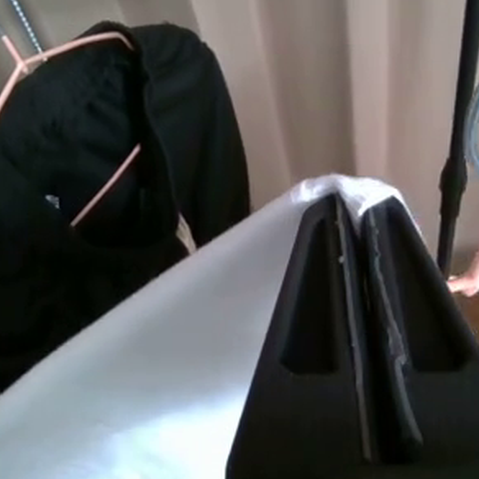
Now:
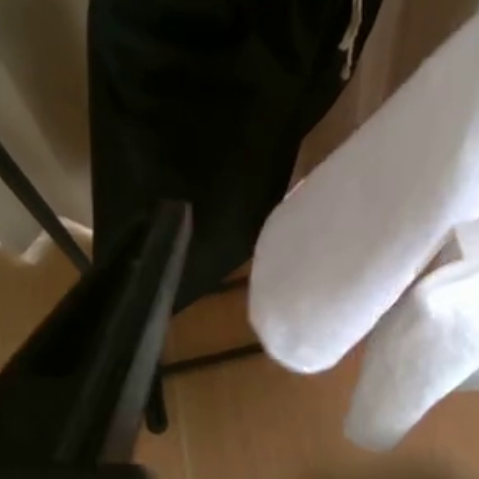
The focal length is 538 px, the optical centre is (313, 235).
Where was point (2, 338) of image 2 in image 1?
out of view
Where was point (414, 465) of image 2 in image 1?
out of view
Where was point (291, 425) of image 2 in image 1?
out of view
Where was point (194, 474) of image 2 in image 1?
out of view
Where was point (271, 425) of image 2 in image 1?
out of view
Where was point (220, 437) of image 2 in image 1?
out of view
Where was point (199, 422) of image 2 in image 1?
out of view
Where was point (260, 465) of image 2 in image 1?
out of view
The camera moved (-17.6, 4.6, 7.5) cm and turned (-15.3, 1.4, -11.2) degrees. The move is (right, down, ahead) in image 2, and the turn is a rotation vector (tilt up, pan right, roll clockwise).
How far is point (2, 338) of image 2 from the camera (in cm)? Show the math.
Same point in image 1: out of view, so can't triangulate
Depth ≈ 122.2 cm
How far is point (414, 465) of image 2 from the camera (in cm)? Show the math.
Same point in image 1: out of view, so can't triangulate
Depth ≈ 109.2 cm
